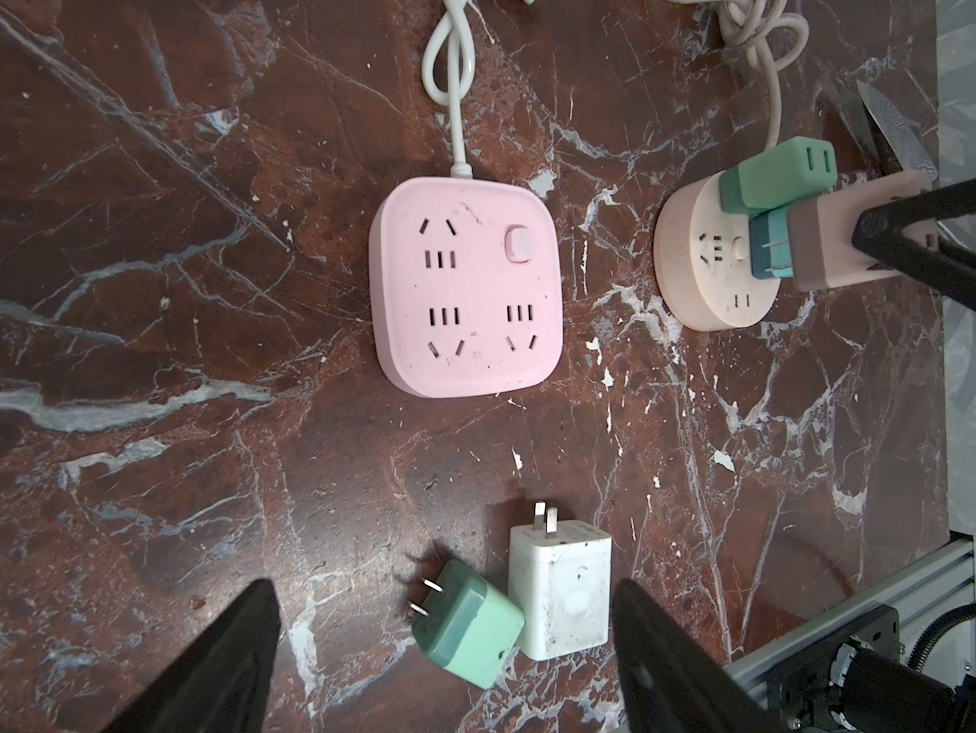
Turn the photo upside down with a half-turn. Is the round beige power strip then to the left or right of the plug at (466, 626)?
Left
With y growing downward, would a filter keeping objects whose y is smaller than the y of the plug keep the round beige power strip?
Yes
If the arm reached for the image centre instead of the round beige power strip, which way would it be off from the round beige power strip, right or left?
Left
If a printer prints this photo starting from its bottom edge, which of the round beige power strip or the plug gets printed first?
The plug
